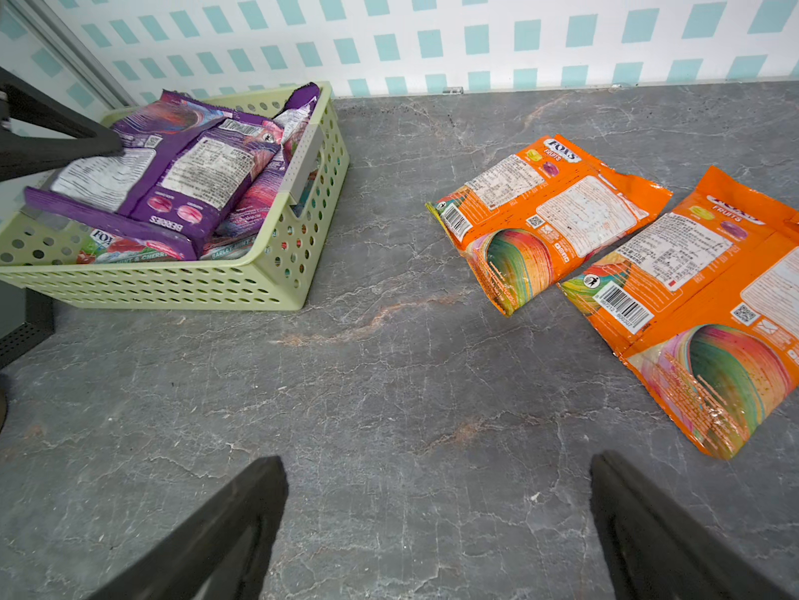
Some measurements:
Query: Compared with panning right, does panning the camera left carry less or more chance of the orange bag at column 728, row 298 blocking the middle of the view?
Result: less
Query: If this photo were printed on thin paper, held up to a light and viewed from the back, on which side would the pale yellow-green basket at column 112, row 288 be: right or left?
Result: right
